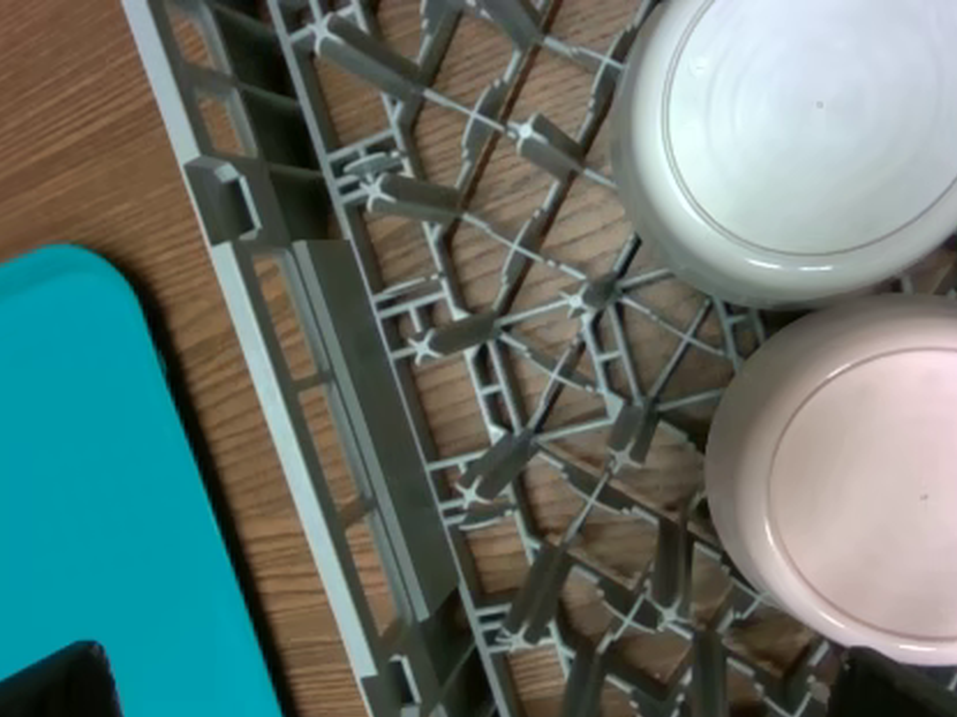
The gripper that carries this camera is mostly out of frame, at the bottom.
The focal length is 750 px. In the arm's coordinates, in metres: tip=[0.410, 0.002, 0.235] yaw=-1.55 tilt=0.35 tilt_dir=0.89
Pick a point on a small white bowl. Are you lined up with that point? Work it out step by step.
Small white bowl: at (923, 485)
Where the gripper would land: (619, 391)
Offset right in the image ≈ 0.090 m
Offset up in the image ≈ -0.007 m
Image right, in the arm's axes = (cos(yaw), sin(yaw)) = (cos(-1.55), sin(-1.55)) = (0.021, -1.000)
Image up, in the arm's axes = (-sin(yaw), cos(yaw)) = (1.000, 0.021)
Move = offset right × image right + offset up × image up = 0.090 × (0.021, -1.000) + (-0.007) × (1.000, 0.021) = (-0.005, -0.090) m
New position = tip + move = (0.410, 0.002) + (-0.005, -0.090) = (0.405, -0.088) m
Distance to move = √((-0.005)² + (-0.090)²) = 0.090 m
Lined up (within 0.02 m)? 0.090 ≥ 0.02, so no
